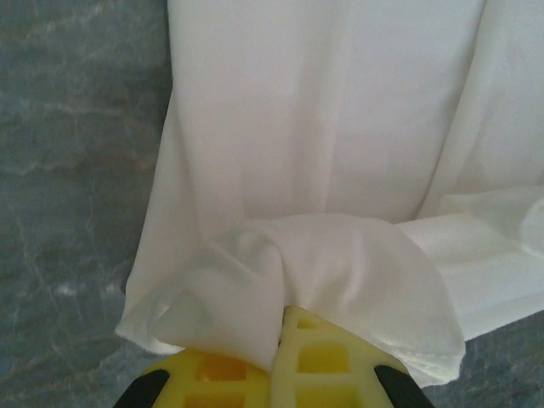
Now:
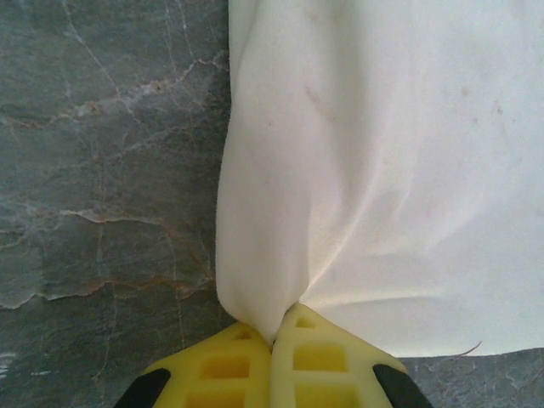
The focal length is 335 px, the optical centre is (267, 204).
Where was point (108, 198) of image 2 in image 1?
[78, 94]
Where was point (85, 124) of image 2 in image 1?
[53, 37]
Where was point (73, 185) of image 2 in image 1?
[51, 84]
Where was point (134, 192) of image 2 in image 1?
[97, 90]
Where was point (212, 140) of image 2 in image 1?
[152, 49]
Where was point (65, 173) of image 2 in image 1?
[43, 75]
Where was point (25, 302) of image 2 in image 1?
[29, 169]
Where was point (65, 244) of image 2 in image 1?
[51, 128]
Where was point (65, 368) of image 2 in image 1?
[63, 218]
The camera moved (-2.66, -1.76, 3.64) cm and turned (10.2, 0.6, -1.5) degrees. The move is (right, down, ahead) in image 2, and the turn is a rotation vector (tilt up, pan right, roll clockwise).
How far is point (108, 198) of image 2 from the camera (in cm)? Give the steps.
Match in image 1: (78, 94)
Lens distortion: small
Without the rotation = (78, 94) rotated by (-10.2, -0.6, 1.5) degrees = (83, 152)
Shift in y = 152 - 198 = -46 px
Pixels from centre = 152 - 204 = -52 px
Depth = (focal length * move down - pixels from centre * move ahead) / shift = (335 * (-1.76) - (-52) * 3.64) / (-46) = (-589.6 - (-189.28)) / (-46) = -400.32 / (-46) = 8.7 cm
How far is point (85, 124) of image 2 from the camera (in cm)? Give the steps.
Match in image 1: (53, 37)
Lens distortion: small
Without the rotation = (53, 37) rotated by (-10.2, -0.6, 1.5) degrees = (67, 100)
Shift in y = 100 - 124 = -24 px
Pixels from centre = 100 - 204 = -104 px
Depth = (focal length * move down - pixels from centre * move ahead) / shift = (335 * (-1.76) - (-104) * 3.64) / (-24) = (-589.6 - (-378.56)) / (-24) = -211.04 / (-24) = 8.8 cm
